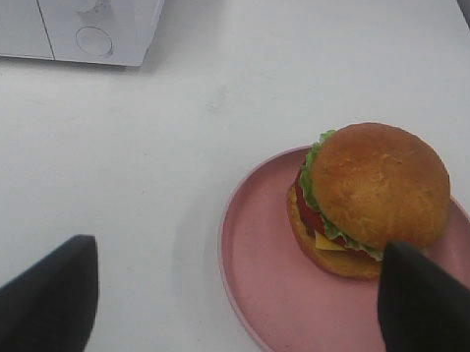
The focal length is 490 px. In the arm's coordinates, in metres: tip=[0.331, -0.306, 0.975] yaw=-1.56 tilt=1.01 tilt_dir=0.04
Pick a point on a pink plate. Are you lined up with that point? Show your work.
Pink plate: pixel (275, 312)
Spot straight below the gripper: below the picture
Offset right in the picture: about 0.017 m
Offset up in the picture: about 0.071 m
Picture right, in the arm's axes = (cos(yaw), sin(yaw)) = (cos(-1.56), sin(-1.56)) = (0.011, -1.000)
Picture up, in the arm's axes = (-sin(yaw), cos(yaw)) = (1.000, 0.011)
Move = offset right * picture right + offset up * picture up = 0.017 * (0.011, -1.000) + 0.071 * (1.000, 0.011) = (0.071, -0.016) m
New position = tip + move = (0.331, -0.306) + (0.071, -0.016) = (0.402, -0.322) m
Distance to move = sqrt(0.071^2 + (-0.016)^2) = 0.073 m
Lined up (within 0.02 m)? 0.073 >= 0.02, so no
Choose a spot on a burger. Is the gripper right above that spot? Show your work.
Burger: pixel (376, 199)
Spot straight below the gripper: below the picture
Offset right in the picture: about 0.081 m
Offset up in the picture: about 0.116 m
Picture right, in the arm's axes = (cos(yaw), sin(yaw)) = (cos(-1.56), sin(-1.56)) = (0.011, -1.000)
Picture up, in the arm's axes = (-sin(yaw), cos(yaw)) = (1.000, 0.011)
Move = offset right * picture right + offset up * picture up = 0.081 * (0.011, -1.000) + 0.116 * (1.000, 0.011) = (0.117, -0.080) m
New position = tip + move = (0.331, -0.306) + (0.117, -0.080) = (0.448, -0.386) m
Distance to move = sqrt(0.117^2 + (-0.080)^2) = 0.142 m
Lined up (within 0.02 m)? 0.142 >= 0.02, so no
